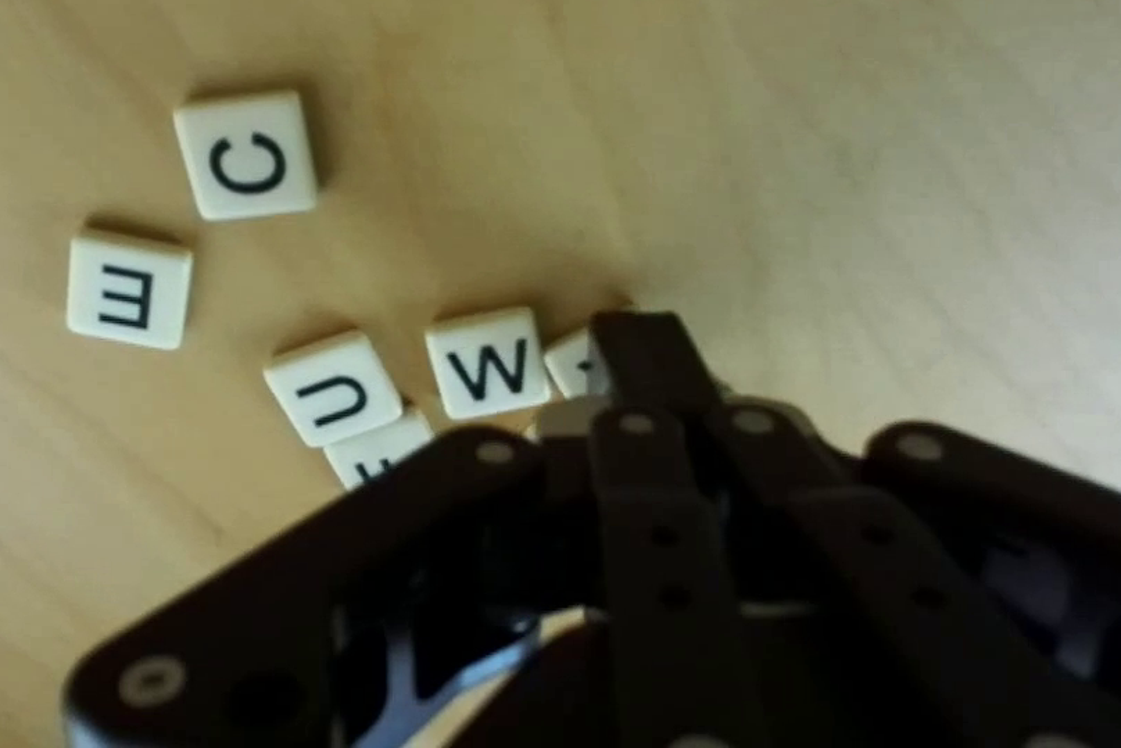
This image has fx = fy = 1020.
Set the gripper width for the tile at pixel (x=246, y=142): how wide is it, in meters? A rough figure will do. It's about 0.02 m across.
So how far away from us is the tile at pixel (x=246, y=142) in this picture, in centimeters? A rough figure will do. About 15 cm.
